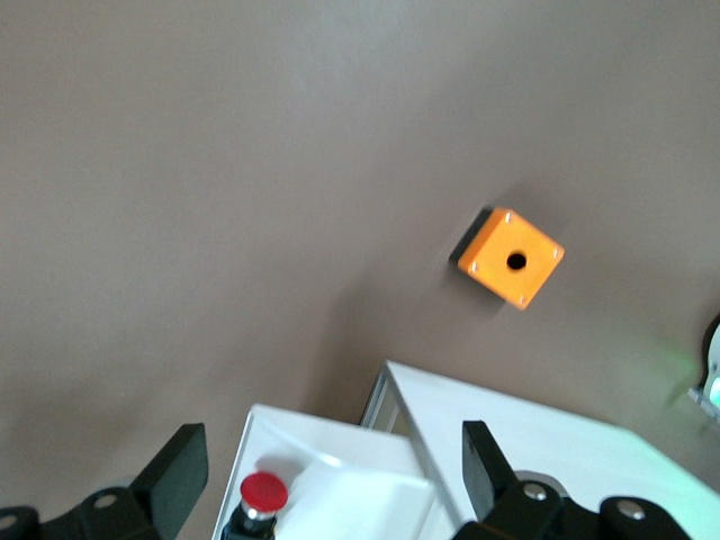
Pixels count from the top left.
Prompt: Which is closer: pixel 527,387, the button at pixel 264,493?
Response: the button at pixel 264,493

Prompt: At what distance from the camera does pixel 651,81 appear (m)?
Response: 0.47 m

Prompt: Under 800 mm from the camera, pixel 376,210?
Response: yes

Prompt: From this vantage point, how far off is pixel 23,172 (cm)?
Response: 42 cm

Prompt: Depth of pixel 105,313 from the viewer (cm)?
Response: 46 cm

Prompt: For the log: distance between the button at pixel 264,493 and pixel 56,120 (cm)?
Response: 39 cm

